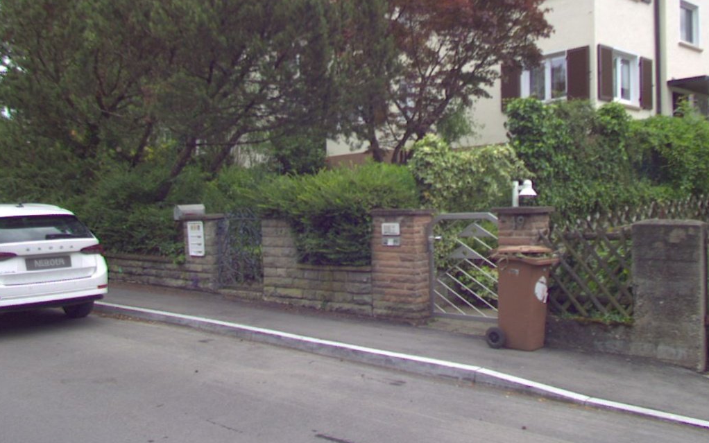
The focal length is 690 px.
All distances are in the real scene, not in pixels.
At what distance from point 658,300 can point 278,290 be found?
15.5ft

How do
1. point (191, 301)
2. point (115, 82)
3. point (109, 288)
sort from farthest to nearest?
1. point (115, 82)
2. point (191, 301)
3. point (109, 288)

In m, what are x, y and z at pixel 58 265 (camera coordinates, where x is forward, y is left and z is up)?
(7.94, 3.42, -0.49)

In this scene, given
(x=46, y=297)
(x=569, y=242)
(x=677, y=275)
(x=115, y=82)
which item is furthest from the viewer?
(x=115, y=82)

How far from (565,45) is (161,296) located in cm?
1207

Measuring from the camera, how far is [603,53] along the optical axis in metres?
16.8

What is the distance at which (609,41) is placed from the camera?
17.1 meters

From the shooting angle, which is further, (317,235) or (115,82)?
(115,82)

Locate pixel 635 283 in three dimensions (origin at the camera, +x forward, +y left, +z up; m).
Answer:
(6.32, -2.54, -0.54)

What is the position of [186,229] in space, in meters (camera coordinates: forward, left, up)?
(10.34, 2.52, -0.12)

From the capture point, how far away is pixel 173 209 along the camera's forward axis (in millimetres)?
11087

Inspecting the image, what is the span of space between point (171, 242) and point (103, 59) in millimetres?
3781

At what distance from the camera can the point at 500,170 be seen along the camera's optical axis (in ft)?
31.7

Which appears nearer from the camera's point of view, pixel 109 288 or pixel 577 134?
pixel 109 288

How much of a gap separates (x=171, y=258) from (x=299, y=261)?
111 inches

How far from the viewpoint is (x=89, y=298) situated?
26.7 feet

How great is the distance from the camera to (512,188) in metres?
9.93

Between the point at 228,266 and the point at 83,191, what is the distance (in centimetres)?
550

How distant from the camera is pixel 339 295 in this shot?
8.48 meters

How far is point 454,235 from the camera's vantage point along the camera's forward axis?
29.5ft

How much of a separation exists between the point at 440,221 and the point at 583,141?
4.26m

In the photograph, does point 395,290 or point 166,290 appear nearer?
point 395,290

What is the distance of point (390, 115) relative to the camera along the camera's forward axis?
1379 cm
